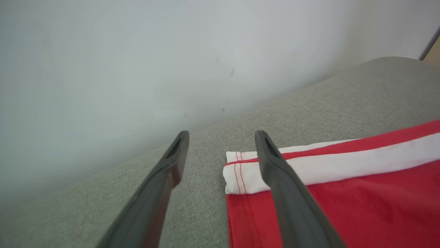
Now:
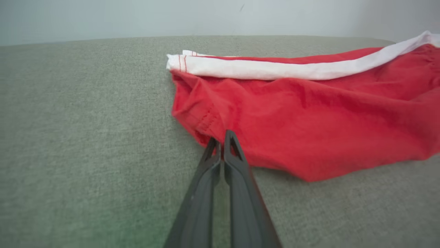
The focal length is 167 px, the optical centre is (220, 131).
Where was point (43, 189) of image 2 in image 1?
out of view
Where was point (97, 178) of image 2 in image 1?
out of view
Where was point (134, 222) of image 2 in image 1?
out of view
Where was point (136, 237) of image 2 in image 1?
out of view
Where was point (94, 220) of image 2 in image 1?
out of view
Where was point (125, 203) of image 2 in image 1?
out of view
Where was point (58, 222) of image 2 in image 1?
out of view
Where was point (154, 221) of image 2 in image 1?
out of view
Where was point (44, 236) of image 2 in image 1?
out of view
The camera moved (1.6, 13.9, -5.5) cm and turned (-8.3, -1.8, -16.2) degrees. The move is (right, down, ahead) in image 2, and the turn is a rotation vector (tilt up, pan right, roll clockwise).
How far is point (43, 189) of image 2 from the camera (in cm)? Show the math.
Match in image 1: out of view, so can't triangulate
Depth by eye: about 8.3 cm
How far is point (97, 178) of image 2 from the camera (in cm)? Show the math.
Match in image 1: out of view, so can't triangulate
Depth by eye: about 9.2 cm
